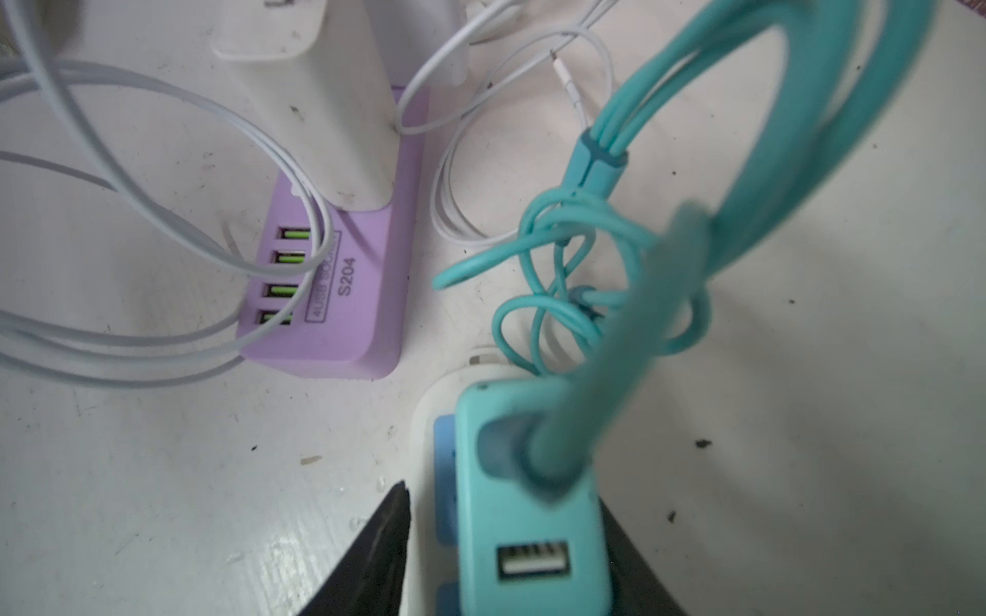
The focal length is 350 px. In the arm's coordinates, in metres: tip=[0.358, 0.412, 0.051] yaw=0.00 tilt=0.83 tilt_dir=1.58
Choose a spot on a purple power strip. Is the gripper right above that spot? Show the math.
Purple power strip: at (340, 339)
Where the gripper would land: (492, 501)
Gap right in the image ≈ -0.052 m
Gap up in the image ≈ 0.045 m
Image right, in the arm's axes = (cos(yaw), sin(yaw)) = (cos(0.00), sin(0.00)) = (1.000, 0.000)
Image up, in the arm's axes = (-sin(yaw), cos(yaw)) = (0.000, 1.000)
Move = gap right · image right + gap up · image up = -0.052 · (1.000, 0.000) + 0.045 · (0.000, 1.000) = (-0.052, 0.045) m
Goal = tip + move = (0.358, 0.412) + (-0.052, 0.045) = (0.306, 0.457) m
Length of the move = √((-0.052)² + 0.045²) = 0.069 m
Lined up (within 0.02 m)? 0.069 ≥ 0.02, so no
